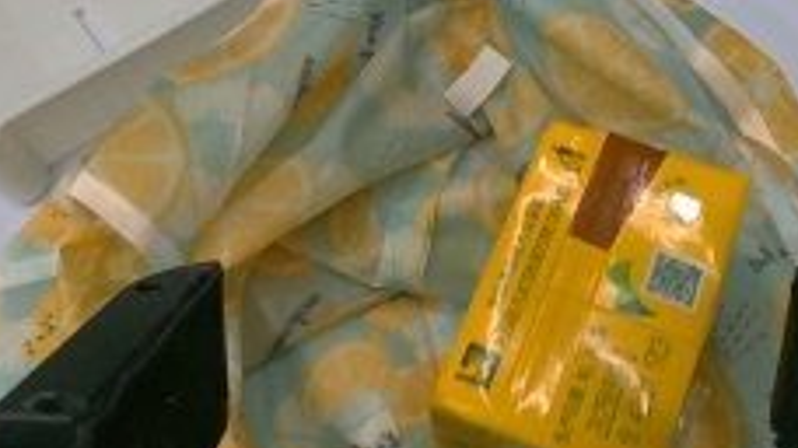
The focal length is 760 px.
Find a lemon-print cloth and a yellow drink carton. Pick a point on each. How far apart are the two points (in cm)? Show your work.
Lemon-print cloth: pixel (295, 166), depth ≈ 21.1 cm
Yellow drink carton: pixel (568, 365), depth ≈ 12.9 cm
Offset in the image plane ≈ 7.4 cm
Depth offset = 21.1 - 12.9 = 8.2 cm
Distance = √(offset in the image plane² + depth offset²) = √(7.4² + 8.2²) = 11.0 cm
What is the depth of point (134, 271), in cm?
19.9
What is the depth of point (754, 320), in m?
0.212
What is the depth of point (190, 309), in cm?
8.5
